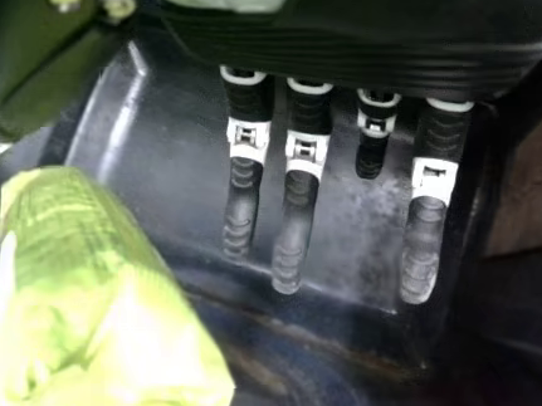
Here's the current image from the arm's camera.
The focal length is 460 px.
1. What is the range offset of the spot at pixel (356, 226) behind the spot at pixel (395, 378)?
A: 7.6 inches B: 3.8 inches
B
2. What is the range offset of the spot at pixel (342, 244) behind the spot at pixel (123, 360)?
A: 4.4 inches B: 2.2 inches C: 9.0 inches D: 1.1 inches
C
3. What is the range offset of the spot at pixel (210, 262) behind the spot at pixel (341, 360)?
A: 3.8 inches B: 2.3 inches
A
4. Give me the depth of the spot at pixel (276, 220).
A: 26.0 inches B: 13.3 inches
B
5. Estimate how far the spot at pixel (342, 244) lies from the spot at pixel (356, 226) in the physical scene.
0.6 inches
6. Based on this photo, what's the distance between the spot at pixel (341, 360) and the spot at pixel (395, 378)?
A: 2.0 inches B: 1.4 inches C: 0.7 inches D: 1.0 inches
B
